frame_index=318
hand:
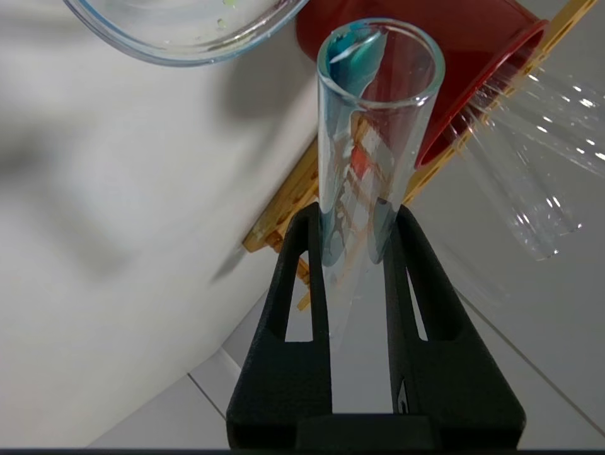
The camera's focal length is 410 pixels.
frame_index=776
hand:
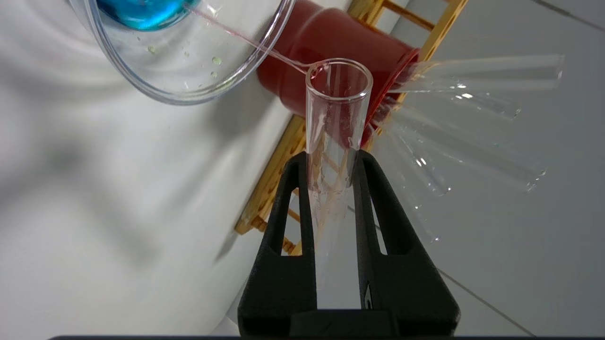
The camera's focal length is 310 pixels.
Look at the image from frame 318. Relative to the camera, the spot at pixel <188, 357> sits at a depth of 613 mm.
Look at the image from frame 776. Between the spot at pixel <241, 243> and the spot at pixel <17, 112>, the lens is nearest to the spot at pixel <17, 112>.
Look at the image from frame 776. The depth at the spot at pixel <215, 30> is 162 mm.
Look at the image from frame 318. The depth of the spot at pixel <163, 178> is 213 mm.
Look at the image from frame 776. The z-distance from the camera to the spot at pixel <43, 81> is 106 mm.
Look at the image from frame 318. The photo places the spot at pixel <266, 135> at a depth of 265 mm.
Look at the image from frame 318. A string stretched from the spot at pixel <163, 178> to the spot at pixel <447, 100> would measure 141 mm.
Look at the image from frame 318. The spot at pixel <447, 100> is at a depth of 157 mm.
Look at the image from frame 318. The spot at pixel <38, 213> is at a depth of 166 mm.
